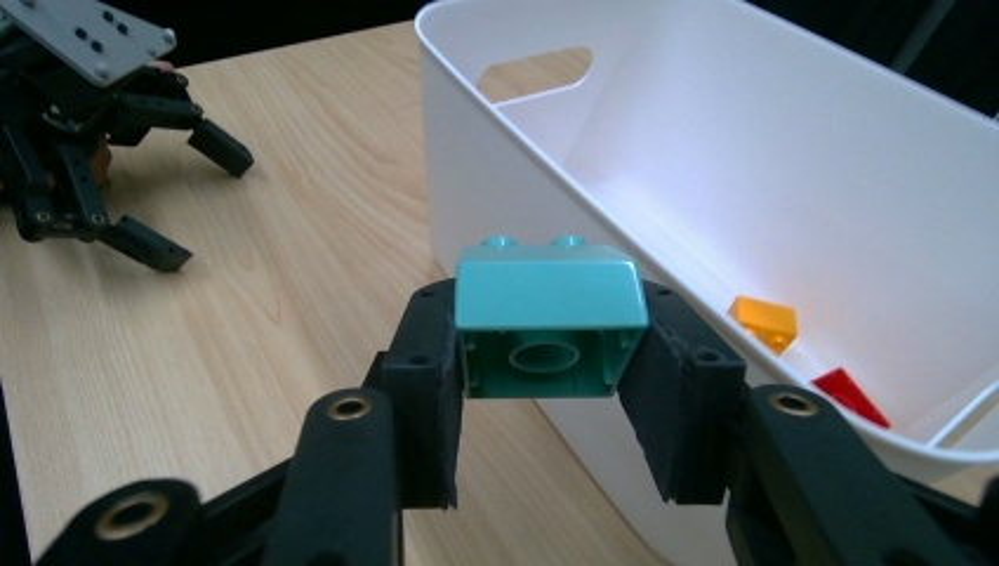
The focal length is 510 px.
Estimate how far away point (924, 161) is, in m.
0.226
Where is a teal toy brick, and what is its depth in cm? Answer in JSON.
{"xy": [550, 300], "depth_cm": 8.6}
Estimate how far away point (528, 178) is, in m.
0.175
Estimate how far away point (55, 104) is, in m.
0.260
